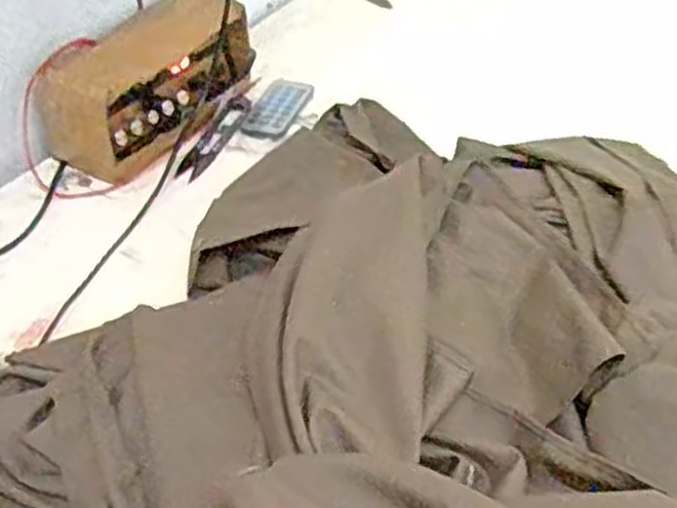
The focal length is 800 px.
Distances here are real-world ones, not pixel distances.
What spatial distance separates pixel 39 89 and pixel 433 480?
44.5cm

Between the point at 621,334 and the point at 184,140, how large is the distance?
391 mm

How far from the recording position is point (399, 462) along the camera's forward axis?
0.34 meters

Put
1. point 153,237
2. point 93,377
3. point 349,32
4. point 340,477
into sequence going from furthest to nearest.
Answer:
point 349,32
point 153,237
point 93,377
point 340,477

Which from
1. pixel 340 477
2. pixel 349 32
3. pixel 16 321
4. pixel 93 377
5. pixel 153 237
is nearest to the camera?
pixel 340 477

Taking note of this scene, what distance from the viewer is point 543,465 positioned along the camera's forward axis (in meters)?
0.36

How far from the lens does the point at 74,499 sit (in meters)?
0.40

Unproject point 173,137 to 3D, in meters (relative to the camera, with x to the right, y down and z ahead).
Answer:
(-0.135, -0.094, 0.666)

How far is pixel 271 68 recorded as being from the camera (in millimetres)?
760

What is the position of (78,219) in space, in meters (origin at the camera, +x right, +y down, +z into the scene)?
(-0.194, -0.025, 0.596)

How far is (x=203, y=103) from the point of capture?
0.69 meters

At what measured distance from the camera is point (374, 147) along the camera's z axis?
0.65 m

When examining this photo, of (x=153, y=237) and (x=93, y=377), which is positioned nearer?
(x=93, y=377)

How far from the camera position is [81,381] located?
0.44m

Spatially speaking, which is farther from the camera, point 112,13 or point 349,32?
point 349,32

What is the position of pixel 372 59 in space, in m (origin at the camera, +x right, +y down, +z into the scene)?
(0.032, -0.183, 0.797)

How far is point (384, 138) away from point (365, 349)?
0.989 feet

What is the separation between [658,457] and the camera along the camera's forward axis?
1.268 feet

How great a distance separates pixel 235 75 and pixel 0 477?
41.4 centimetres

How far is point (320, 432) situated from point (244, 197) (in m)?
0.26

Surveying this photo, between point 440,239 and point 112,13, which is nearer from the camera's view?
point 440,239

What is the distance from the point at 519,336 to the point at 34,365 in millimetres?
278

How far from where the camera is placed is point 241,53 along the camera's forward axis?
71.3 centimetres
